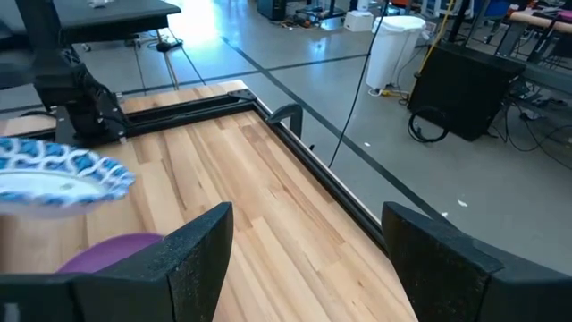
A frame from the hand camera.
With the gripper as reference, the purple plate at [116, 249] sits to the left.
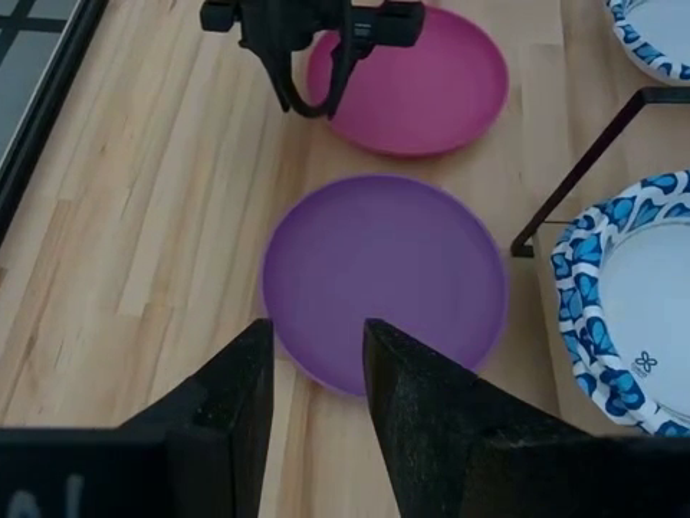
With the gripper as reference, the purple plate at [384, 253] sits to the right.
